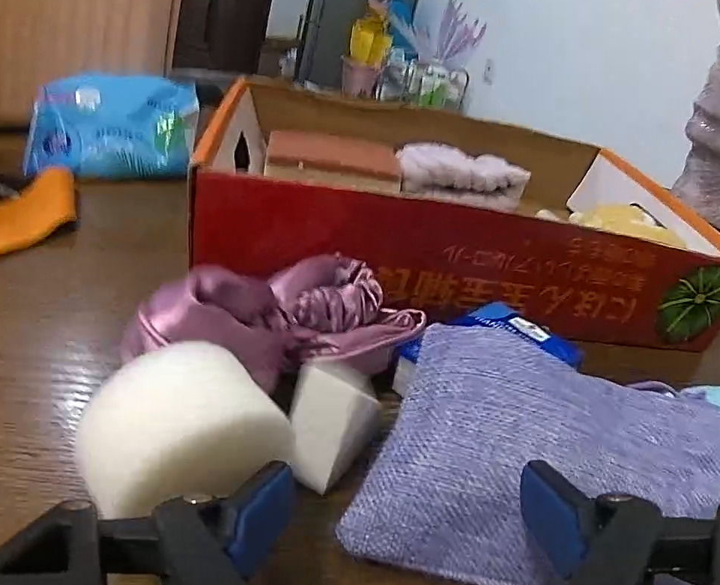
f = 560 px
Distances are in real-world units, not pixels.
Query: how far pixel (649,121) from pixel (289,16)
Result: 3882 millimeters
Query: Which is nearer to us in this shot, pixel (622,24) or pixel (386,466)?
Result: pixel (386,466)
Query: Between pixel (622,24) and pixel (102,183), what's the distance?
Result: 1260 millimeters
Query: What's the depth to pixel (542,508)?
Result: 116 millimeters
